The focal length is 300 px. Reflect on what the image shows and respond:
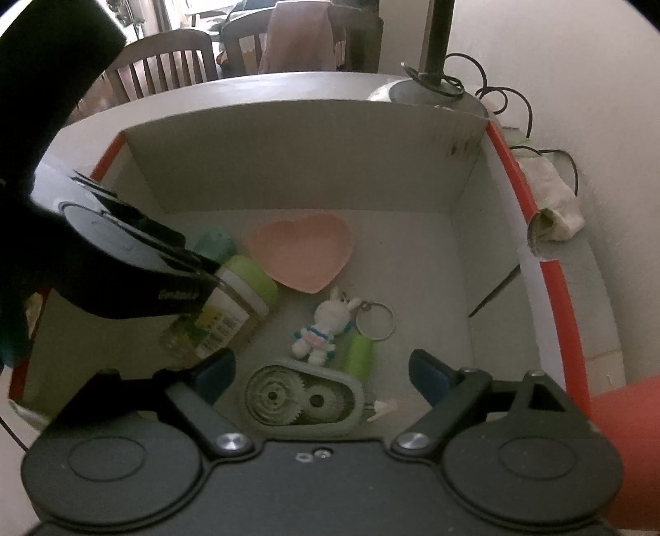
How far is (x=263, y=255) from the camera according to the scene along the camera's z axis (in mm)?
209

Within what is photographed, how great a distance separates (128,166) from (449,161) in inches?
9.29

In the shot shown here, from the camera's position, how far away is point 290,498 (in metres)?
0.041

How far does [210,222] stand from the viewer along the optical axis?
0.249 metres

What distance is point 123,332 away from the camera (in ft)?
0.628

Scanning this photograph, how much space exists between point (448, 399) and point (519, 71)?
0.564 meters

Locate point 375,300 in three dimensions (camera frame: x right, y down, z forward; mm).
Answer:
(36, 13, 213)

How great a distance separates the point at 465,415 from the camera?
66 mm

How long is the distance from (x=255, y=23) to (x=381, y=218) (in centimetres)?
76.0

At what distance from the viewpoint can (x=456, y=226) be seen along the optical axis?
0.232 m

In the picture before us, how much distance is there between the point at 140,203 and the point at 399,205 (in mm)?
211

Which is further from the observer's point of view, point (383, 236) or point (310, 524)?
point (383, 236)

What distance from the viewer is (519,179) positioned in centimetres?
13.6

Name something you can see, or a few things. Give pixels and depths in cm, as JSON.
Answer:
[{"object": "crumpled cloth", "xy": [557, 205], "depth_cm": 24.2}, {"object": "jar", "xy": [231, 304], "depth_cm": 17.5}, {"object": "bunny", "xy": [326, 326], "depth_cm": 19.0}, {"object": "tape dispenser", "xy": [305, 396], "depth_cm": 16.3}]

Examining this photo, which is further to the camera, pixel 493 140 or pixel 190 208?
pixel 190 208

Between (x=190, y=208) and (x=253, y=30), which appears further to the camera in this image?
(x=253, y=30)

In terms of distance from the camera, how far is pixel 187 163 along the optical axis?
0.207 metres

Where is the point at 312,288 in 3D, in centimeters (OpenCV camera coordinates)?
(-0.7, 0.5, 19.7)
